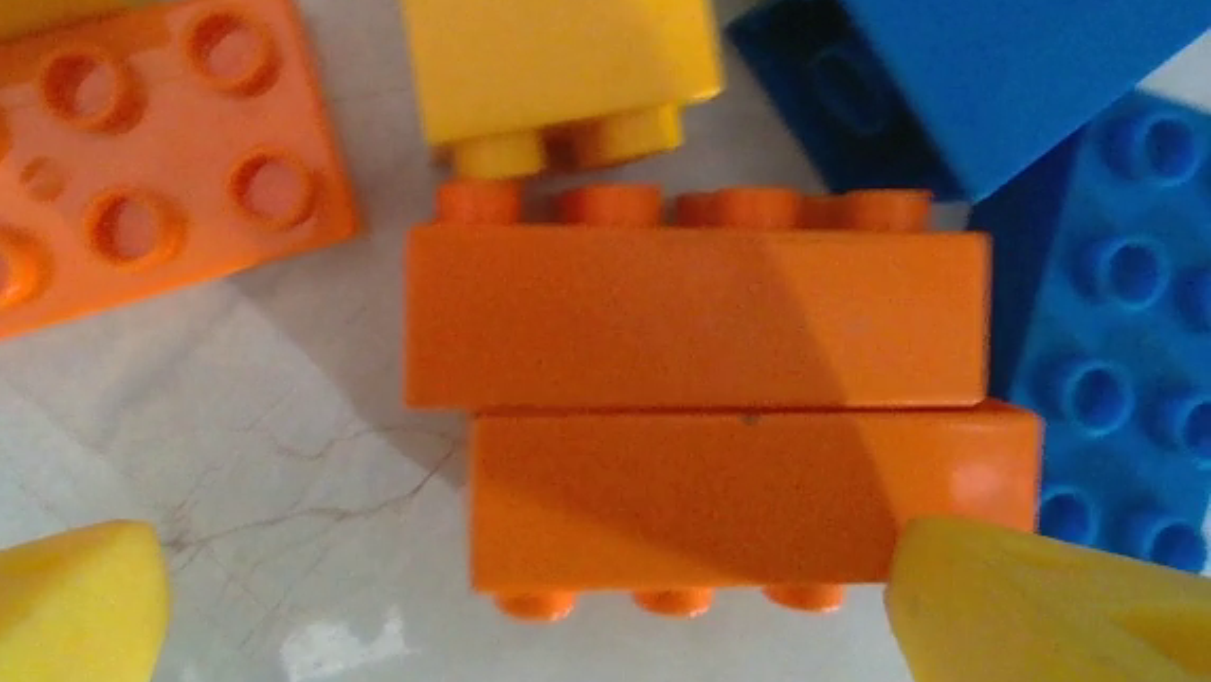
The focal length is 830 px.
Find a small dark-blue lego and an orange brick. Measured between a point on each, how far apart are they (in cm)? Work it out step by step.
Small dark-blue lego: at (996, 9), depth ~ 9.0 cm
Orange brick: at (70, 172), depth ~ 9.1 cm
Difference in the image plane ~ 10.3 cm
Depth difference = 9.1 - 9.0 = 0.1 cm
Distance = sqrt(difference in the image plane**2 + depth difference**2) = sqrt(10.3**2 + 0.1**2) = 10.3 cm
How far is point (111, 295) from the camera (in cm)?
9.2
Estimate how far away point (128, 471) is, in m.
0.112
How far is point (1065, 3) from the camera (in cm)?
9.1
